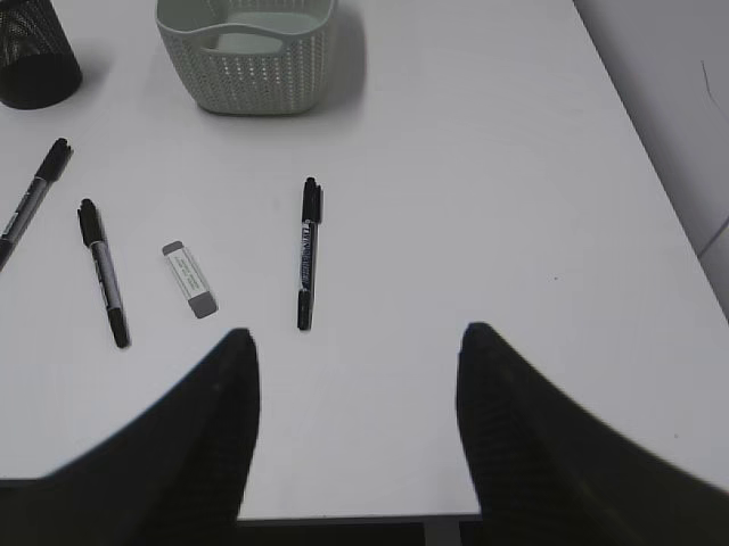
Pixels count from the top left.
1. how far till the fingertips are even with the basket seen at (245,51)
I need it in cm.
39.2 centimetres
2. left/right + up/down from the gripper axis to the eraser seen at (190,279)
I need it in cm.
11.4 centimetres left, 10.5 centimetres down
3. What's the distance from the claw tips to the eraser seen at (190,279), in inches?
11.5 inches
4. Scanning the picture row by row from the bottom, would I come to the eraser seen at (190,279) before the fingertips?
Nope
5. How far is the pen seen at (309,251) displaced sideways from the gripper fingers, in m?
0.034 metres left
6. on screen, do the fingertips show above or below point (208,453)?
Above
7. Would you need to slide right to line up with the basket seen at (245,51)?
Nope
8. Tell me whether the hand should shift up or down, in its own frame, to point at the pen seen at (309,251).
Down
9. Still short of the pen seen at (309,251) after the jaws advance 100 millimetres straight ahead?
Yep
